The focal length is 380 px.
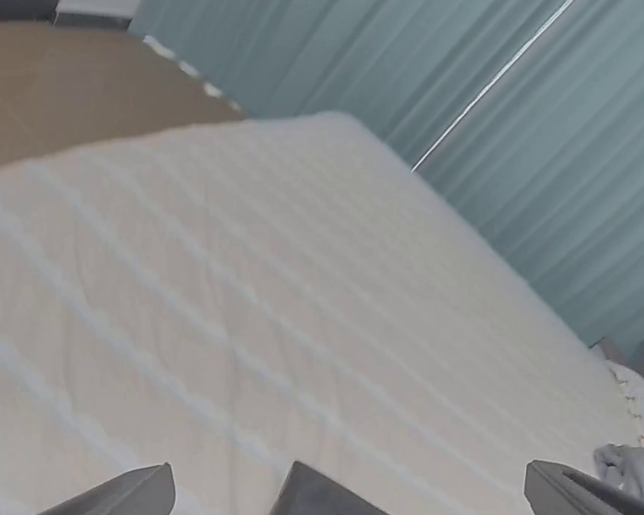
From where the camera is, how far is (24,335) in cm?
24.8

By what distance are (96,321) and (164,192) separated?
20.9cm

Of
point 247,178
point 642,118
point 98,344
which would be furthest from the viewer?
point 642,118

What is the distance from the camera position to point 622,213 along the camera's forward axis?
4.599 feet

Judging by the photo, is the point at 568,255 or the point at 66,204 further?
the point at 568,255

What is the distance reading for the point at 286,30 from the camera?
5.262ft

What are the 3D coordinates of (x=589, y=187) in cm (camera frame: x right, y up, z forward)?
(113.7, 31.7, 141.9)

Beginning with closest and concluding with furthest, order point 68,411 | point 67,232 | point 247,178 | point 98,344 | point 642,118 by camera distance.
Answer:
point 68,411, point 98,344, point 67,232, point 247,178, point 642,118

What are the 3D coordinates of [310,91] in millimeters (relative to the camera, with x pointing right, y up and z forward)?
(-60, 747, 1673)

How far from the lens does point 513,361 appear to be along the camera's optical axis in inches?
30.01

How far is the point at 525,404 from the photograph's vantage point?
662 millimetres

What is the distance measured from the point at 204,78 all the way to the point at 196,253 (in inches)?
67.62

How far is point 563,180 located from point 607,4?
0.750 meters

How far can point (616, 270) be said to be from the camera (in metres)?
1.509

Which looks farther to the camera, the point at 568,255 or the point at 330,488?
the point at 568,255

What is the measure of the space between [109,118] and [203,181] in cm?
94.1

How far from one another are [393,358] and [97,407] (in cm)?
37.4

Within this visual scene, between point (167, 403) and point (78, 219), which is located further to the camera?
point (78, 219)

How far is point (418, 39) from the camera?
1437 mm

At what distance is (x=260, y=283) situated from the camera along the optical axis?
1.499ft

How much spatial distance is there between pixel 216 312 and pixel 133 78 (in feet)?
4.994

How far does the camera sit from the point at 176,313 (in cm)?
35.5

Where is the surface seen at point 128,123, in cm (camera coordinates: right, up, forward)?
(-67.3, 47.0, 124.1)
